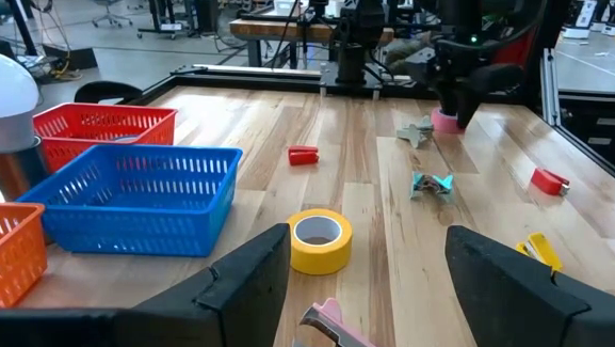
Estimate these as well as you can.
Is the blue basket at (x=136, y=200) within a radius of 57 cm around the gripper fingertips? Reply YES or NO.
YES

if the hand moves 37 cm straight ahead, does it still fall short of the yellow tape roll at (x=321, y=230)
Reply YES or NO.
NO

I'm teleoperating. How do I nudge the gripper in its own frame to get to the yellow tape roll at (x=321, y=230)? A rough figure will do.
3 cm to the left, 9 cm down, 19 cm forward

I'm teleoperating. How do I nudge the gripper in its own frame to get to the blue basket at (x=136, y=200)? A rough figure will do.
23 cm to the left, 8 cm down, 25 cm forward

